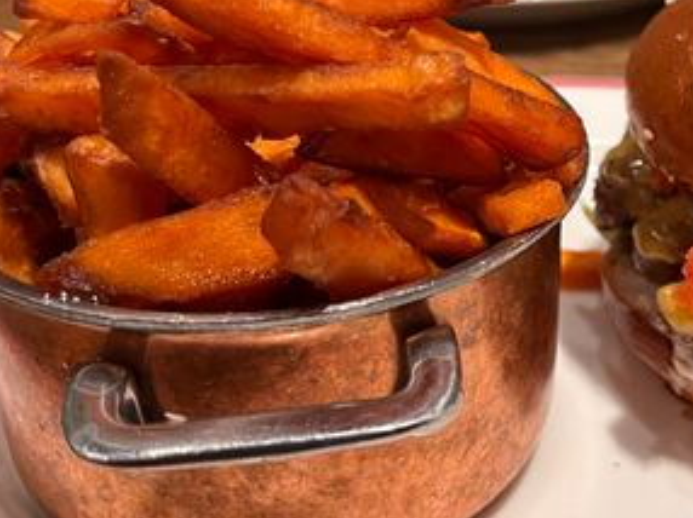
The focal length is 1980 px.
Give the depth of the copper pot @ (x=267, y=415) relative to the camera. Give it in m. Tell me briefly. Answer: In camera coordinates, the copper pot @ (x=267, y=415) has a depth of 0.323 metres.
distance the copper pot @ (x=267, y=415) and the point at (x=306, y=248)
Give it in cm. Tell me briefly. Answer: Measured in 3D, the distance from the copper pot @ (x=267, y=415) to the point at (x=306, y=248) is 2.8 centimetres.
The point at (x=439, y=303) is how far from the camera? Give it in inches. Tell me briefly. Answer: Measured from the camera, the point at (x=439, y=303) is 13.7 inches away.
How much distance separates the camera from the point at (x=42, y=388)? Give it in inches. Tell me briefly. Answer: From the viewpoint of this photo, the point at (x=42, y=388) is 13.8 inches away.
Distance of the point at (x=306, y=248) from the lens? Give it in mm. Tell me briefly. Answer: Seen from the camera, the point at (x=306, y=248) lies at a depth of 321 millimetres.
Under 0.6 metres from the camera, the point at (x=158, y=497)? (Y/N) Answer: Y
